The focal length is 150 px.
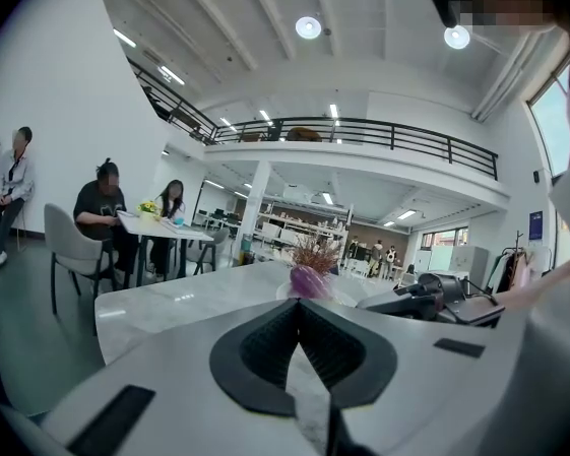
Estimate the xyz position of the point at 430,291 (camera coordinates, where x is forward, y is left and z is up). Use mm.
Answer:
(163, -212, -97)

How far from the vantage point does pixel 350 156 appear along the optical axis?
2.661 m

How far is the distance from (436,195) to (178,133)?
23.313ft

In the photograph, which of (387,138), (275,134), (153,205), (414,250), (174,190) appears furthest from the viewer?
(414,250)

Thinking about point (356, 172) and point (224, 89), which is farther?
point (224, 89)

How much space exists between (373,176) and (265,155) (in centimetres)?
242.5

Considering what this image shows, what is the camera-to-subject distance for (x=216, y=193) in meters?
6.873

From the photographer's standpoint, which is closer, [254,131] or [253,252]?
[253,252]

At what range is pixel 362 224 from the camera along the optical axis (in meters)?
6.250

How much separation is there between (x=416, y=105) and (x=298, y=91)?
3446 millimetres

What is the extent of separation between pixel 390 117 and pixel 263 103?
515.2 centimetres

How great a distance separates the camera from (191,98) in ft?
16.833

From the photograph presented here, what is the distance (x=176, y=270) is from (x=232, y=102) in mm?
6104

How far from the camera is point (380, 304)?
0.177 meters

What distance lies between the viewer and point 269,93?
13.525 ft

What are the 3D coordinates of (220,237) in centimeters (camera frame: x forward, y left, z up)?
(180.5, 77.8, -11.3)

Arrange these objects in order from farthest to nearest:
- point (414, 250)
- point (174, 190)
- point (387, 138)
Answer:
point (414, 250)
point (387, 138)
point (174, 190)

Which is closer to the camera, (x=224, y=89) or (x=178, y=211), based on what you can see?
(x=178, y=211)

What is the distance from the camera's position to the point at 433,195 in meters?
2.897

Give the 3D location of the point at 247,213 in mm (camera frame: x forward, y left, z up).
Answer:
(3460, 859, 323)

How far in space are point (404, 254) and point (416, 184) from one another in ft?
15.345

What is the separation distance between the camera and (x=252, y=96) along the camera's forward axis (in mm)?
4347

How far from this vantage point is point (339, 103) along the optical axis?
4334 mm
